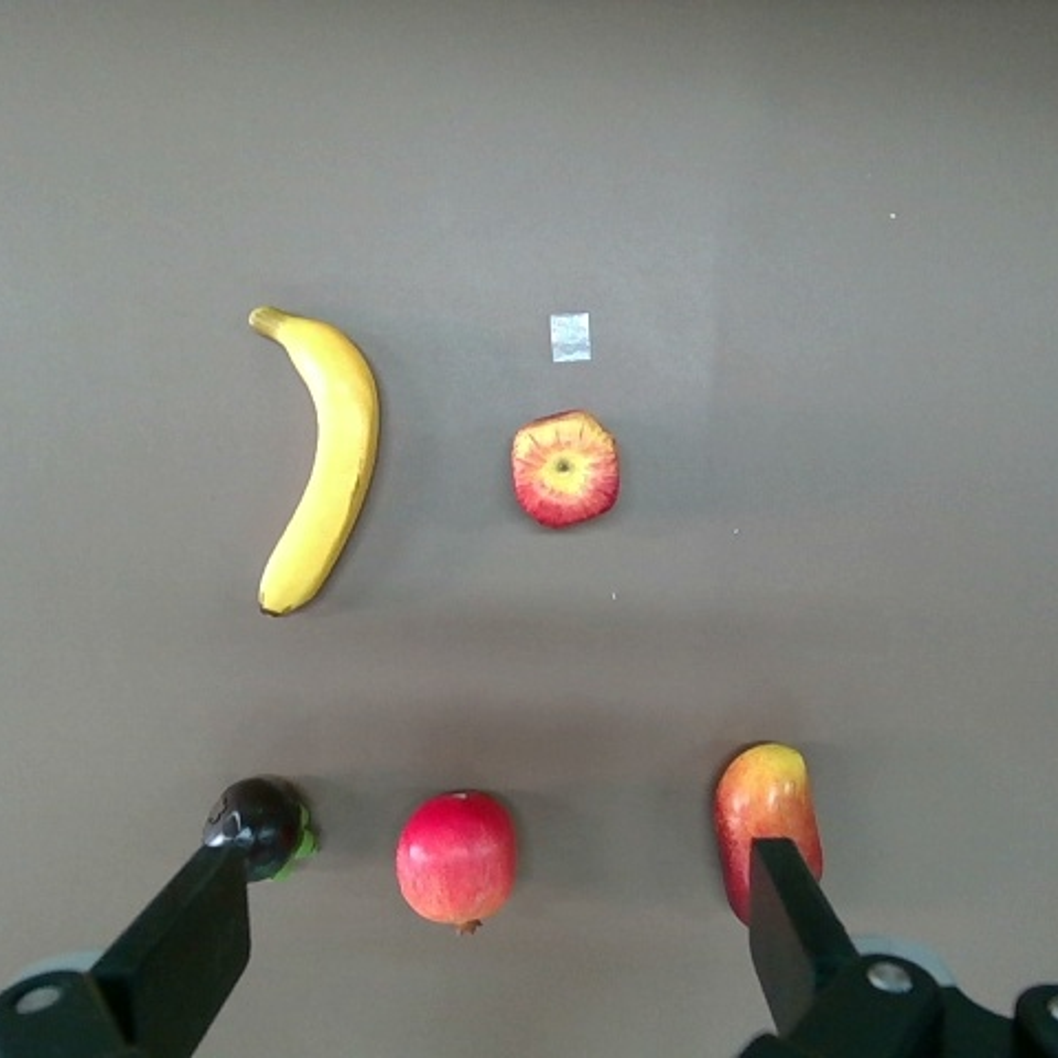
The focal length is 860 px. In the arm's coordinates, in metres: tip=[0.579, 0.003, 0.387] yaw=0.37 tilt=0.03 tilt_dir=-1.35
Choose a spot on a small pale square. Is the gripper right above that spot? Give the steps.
Small pale square: at (571, 336)
Where the gripper would land: (545, 560)
Offset right in the image ≈ 0.019 m
Offset up in the image ≈ 0.143 m
Image right, in the arm's axes = (cos(yaw), sin(yaw)) = (cos(0.37), sin(0.37)) = (0.932, 0.362)
Image up, in the arm's axes = (-sin(yaw), cos(yaw)) = (-0.362, 0.932)
Move = offset right * image right + offset up * image up = 0.019 * (0.932, 0.362) + 0.143 * (-0.362, 0.932) = (-0.034, 0.140) m
Goal = tip + move = (0.579, 0.003) + (-0.034, 0.140) = (0.545, 0.143) m
Distance to move = sqrt((-0.034)^2 + 0.140^2) = 0.144 m
Lined up (within 0.02 m)? 0.144 >= 0.02, so no
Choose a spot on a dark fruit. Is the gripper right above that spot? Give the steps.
Dark fruit: at (261, 827)
Where the gripper would land: (545, 560)
Offset right in the image ≈ -0.177 m
Offset up in the image ≈ -0.155 m
Image right, in the arm's axes = (cos(yaw), sin(yaw)) = (cos(0.37), sin(0.37)) = (0.932, 0.362)
Image up, in the arm's axes = (-sin(yaw), cos(yaw)) = (-0.362, 0.932)
Move = offset right * image right + offset up * image up = -0.177 * (0.932, 0.362) + (-0.155) * (-0.362, 0.932) = (-0.109, -0.209) m
Goal = tip + move = (0.579, 0.003) + (-0.109, -0.209) = (0.470, -0.206) m
Distance to move = sqrt((-0.109)^2 + (-0.209)^2) = 0.236 m
Lined up (within 0.02 m)? 0.236 >= 0.02, so no
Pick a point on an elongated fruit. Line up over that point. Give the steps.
Elongated fruit: at (770, 818)
Where the gripper would land: (545, 560)
Offset right in the image ≈ 0.136 m
Offset up in the image ≈ -0.157 m
Image right, in the arm's axes = (cos(yaw), sin(yaw)) = (cos(0.37), sin(0.37)) = (0.932, 0.362)
Image up, in the arm's axes = (-sin(yaw), cos(yaw)) = (-0.362, 0.932)
Move = offset right * image right + offset up * image up = 0.136 * (0.932, 0.362) + (-0.157) * (-0.362, 0.932) = (0.184, -0.097) m
Goal = tip + move = (0.579, 0.003) + (0.184, -0.097) = (0.763, -0.094) m
Distance to move = sqrt(0.184^2 + (-0.097)^2) = 0.208 m
Lined up before moving (within 0.02 m)? 0.208 >= 0.02, so no
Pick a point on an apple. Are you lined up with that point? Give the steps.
Apple: at (567, 468)
Where the gripper would land: (545, 560)
Offset right in the image ≈ 0.014 m
Offset up in the image ≈ 0.062 m
Image right, in the arm's axes = (cos(yaw), sin(yaw)) = (cos(0.37), sin(0.37)) = (0.932, 0.362)
Image up, in the arm's axes = (-sin(yaw), cos(yaw)) = (-0.362, 0.932)
Move = offset right * image right + offset up * image up = 0.014 * (0.932, 0.362) + 0.062 * (-0.362, 0.932) = (-0.009, 0.063) m
Goal = tip + move = (0.579, 0.003) + (-0.009, 0.063) = (0.570, 0.066) m
Distance to move = sqrt((-0.009)^2 + 0.063^2) = 0.064 m
Lined up (within 0.02 m)? 0.064 >= 0.02, so no
